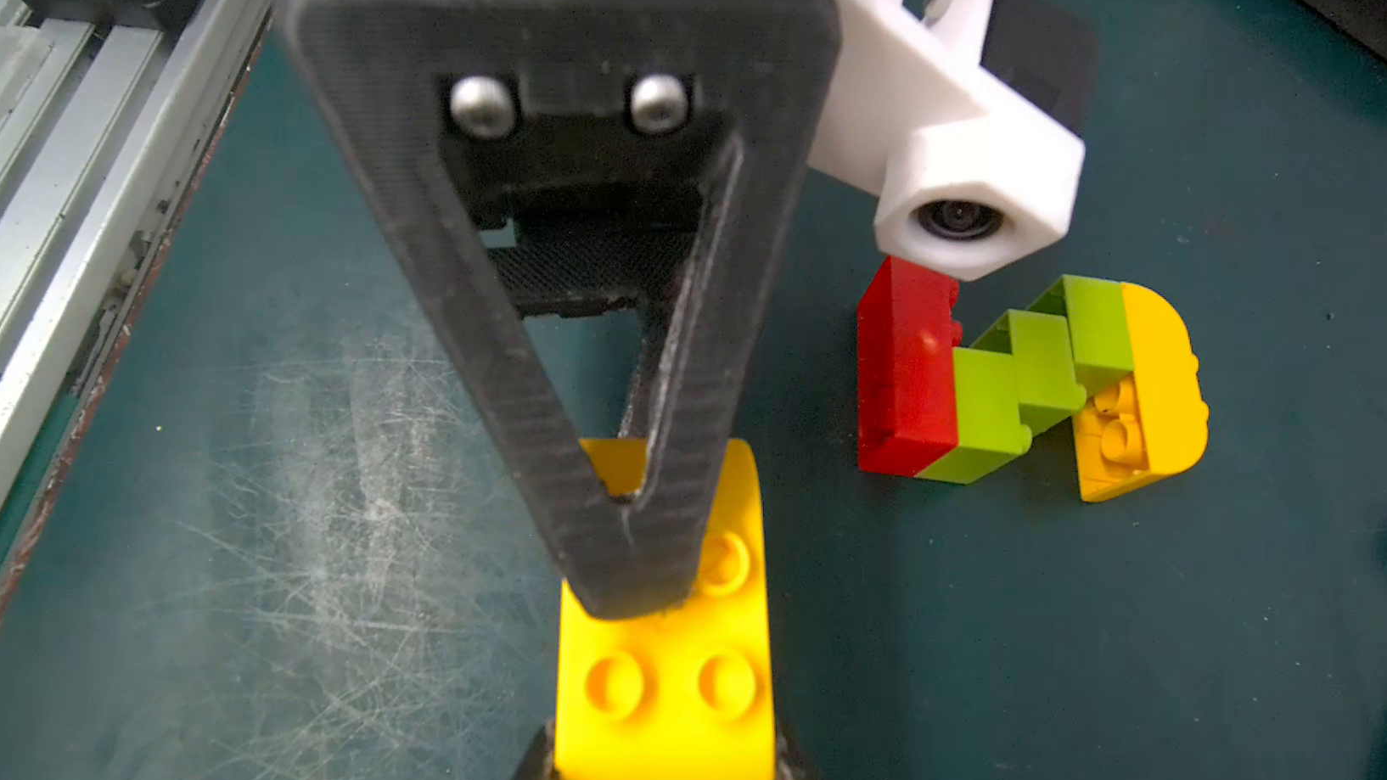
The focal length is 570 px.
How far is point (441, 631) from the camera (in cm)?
17.6
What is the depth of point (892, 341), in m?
0.185
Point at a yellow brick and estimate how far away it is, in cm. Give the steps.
Location: (659, 712)
Endpoints: (560, 646), (768, 641)
Apparent size = √((768 - 560)² + (646 - 641)²) = 208 px
True size ≈ 3.2 cm
Depth = focal length × true size / apparent size = 570 × 3.2 / 208 = 8.8 cm
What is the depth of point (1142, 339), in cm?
18.9
